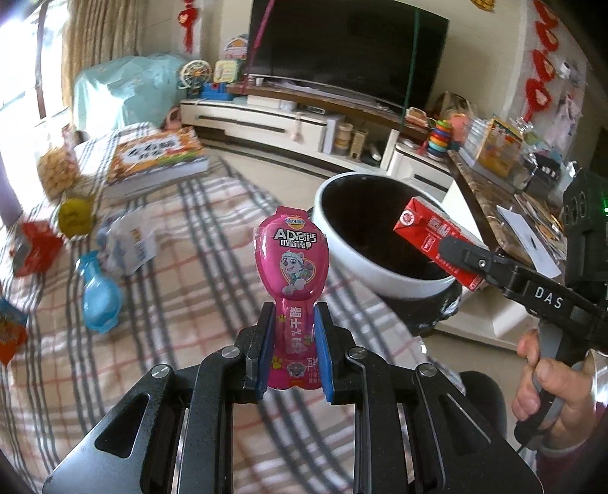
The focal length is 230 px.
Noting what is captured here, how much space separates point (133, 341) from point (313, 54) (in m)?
1.582

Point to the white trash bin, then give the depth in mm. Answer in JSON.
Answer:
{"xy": [353, 258], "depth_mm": 208}

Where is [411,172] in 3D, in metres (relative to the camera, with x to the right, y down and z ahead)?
(0.667, -0.437, 1.146)

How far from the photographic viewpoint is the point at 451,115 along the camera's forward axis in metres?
0.966

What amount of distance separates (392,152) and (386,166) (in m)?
0.097

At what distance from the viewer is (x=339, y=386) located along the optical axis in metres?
0.065

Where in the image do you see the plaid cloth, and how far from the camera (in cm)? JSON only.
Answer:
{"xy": [182, 243], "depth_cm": 21.3}

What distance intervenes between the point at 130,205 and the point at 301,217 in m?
0.247

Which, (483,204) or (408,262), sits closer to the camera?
(408,262)

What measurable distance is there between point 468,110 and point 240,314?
1.631 m

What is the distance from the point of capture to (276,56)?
1.134 meters

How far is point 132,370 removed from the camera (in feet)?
0.430

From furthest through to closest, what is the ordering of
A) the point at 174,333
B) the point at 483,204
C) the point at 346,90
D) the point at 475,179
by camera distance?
the point at 346,90 → the point at 475,179 → the point at 483,204 → the point at 174,333

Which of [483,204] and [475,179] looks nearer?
[483,204]

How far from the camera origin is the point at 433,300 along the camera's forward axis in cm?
20.4

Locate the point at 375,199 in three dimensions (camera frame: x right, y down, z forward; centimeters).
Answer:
(12.9, -7.9, 34.3)

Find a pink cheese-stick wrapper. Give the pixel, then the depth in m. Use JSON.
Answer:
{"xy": [291, 262], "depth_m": 0.122}

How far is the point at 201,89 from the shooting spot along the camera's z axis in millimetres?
1395

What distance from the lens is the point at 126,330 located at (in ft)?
0.494

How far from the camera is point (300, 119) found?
4.001 feet
